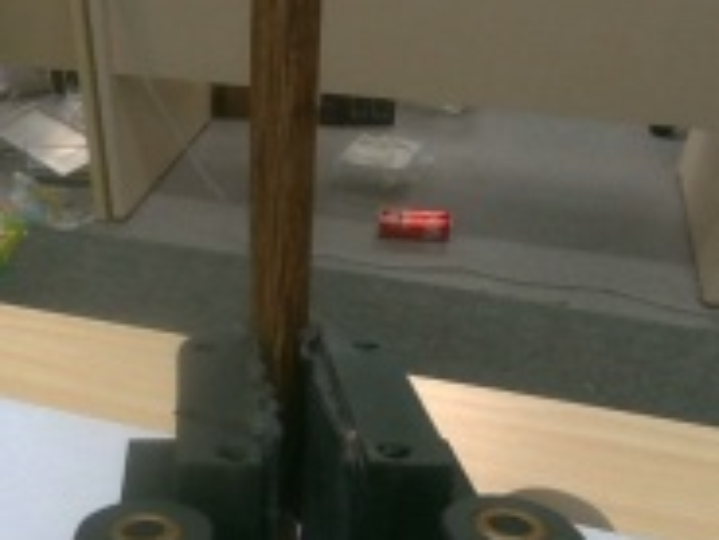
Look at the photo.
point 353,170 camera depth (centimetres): 202.6
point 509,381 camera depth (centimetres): 145.8
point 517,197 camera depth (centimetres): 201.7
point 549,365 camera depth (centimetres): 150.1
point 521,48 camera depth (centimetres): 149.9
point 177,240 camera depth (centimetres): 175.8
